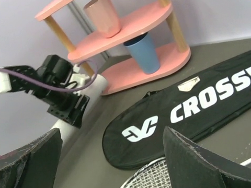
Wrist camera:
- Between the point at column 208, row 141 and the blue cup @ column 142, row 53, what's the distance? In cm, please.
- 32.9 cm
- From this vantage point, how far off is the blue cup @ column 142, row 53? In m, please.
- 0.645 m
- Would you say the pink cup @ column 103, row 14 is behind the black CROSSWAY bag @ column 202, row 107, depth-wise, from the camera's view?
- Yes
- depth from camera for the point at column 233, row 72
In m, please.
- 0.533 m
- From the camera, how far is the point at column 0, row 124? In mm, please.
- 744 mm
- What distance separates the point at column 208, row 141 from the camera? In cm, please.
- 44.9 cm
